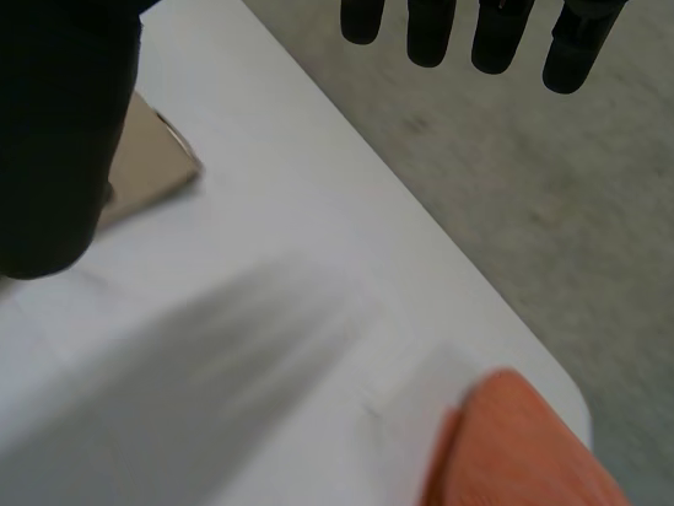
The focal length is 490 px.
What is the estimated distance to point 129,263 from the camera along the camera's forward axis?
0.290m

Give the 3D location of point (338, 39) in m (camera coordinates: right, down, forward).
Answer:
(0.002, -0.308, 0.687)

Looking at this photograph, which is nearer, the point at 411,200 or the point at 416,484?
the point at 416,484

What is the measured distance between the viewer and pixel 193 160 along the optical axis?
38.0 centimetres

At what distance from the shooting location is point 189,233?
33.5cm

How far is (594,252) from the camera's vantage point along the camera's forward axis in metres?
0.604

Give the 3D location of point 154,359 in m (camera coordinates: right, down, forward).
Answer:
(-0.101, 0.058, 0.268)

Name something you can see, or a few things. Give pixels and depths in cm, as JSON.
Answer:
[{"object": "orange towel", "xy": [522, 463], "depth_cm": 32.5}]

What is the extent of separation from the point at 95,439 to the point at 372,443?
0.176 metres

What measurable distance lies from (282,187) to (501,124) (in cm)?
32.7

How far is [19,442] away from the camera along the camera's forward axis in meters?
0.214

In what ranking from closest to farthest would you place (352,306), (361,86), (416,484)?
(416,484) → (352,306) → (361,86)

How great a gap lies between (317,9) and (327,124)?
192 millimetres

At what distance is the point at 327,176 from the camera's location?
53.3 centimetres

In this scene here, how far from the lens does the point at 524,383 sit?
414 millimetres

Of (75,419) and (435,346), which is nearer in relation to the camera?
(75,419)

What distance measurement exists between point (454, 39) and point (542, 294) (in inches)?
14.03

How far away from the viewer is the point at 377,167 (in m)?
0.657
